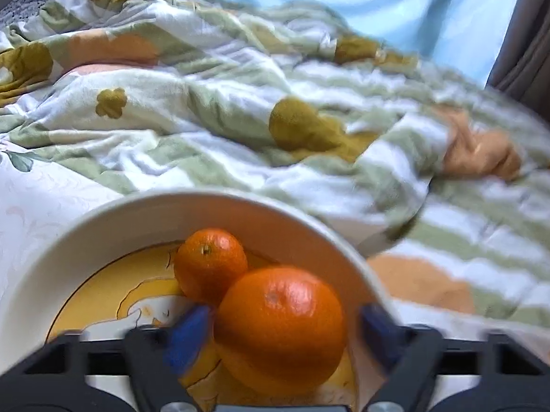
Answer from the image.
Prompt: If the gripper fingers can only open to 2 cm, is the orange @ (279, 328) too wide to fit between them? (Y/N)
Response: Y

Prompt: Does the orange @ (279, 328) lie closer to the camera than the bowl @ (274, 231), or farther from it?
Response: closer

Prompt: in the photo, does the bowl @ (274, 231) have to go down or up to get to the orange @ (279, 328)?
Response: down

